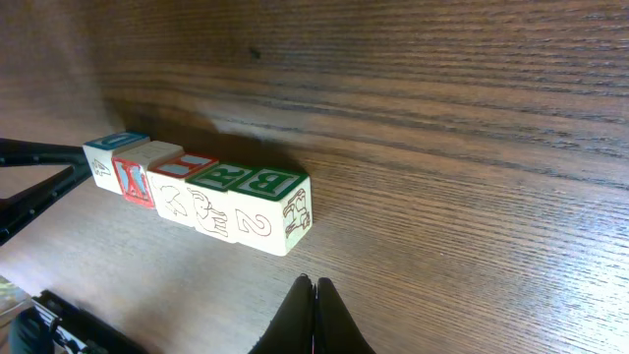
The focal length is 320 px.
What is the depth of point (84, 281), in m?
0.411
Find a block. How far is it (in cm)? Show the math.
Position in the image: (114, 144)
Opposite edges: (95, 182), (121, 132)
Apparent size = sqrt((121 - 95)^2 + (182 - 132)^2) = 56 px
Actual size ≈ 3.7 cm
Depth = focal length * actual size / apparent size = 320 * 3.7 / 56 = 21.1 cm
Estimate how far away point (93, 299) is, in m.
0.422
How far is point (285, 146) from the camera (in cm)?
16.1
